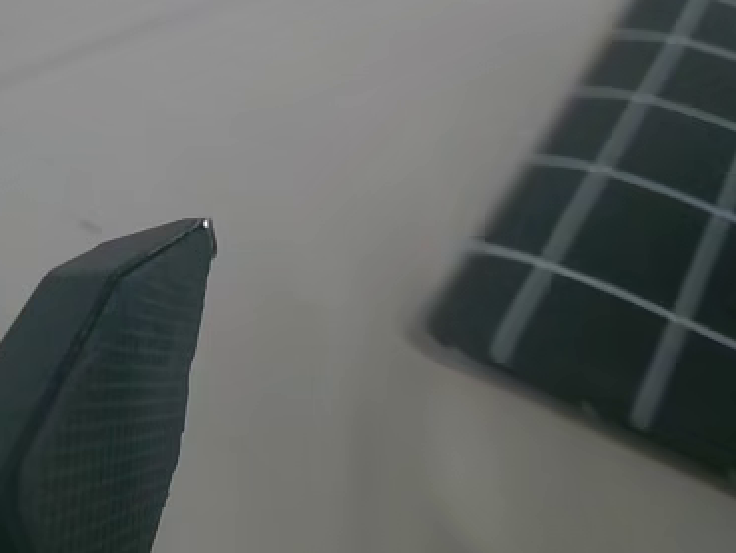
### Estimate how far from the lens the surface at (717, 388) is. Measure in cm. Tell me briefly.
Maybe 16.0 cm.

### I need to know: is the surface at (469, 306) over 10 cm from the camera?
Yes.

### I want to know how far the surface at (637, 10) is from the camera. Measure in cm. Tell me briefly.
It's 28.5 cm away.

